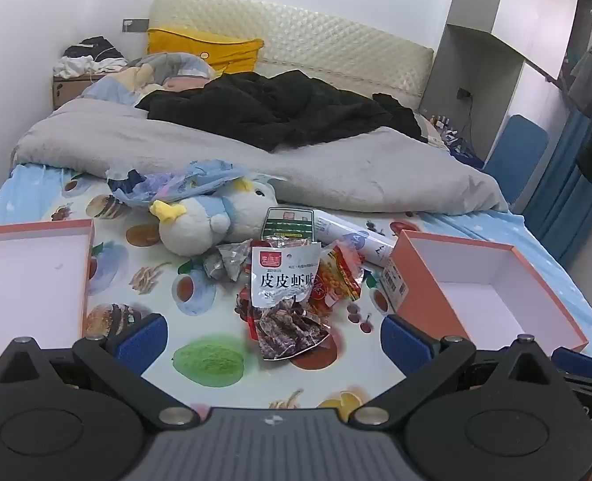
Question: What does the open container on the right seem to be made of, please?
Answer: It seems to be made of cardboard.

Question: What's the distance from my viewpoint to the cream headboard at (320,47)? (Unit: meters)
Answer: 1.77

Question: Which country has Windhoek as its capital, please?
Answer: Namibia

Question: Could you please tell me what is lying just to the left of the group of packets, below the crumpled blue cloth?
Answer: It is a plush toy with a white and light blue body and yellow parts.

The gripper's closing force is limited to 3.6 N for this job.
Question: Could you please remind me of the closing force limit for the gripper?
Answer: The gripper's closing force is limited to 3.6 N.

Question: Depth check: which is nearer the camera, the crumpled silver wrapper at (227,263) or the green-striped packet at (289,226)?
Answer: crumpled silver wrapper

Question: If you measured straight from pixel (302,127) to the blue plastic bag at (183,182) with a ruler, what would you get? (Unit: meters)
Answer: 0.46

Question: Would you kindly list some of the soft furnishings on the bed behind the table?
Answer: There is a grey quilt, a black blanket and a yellow cushion on the bed, which has a padded headboard.

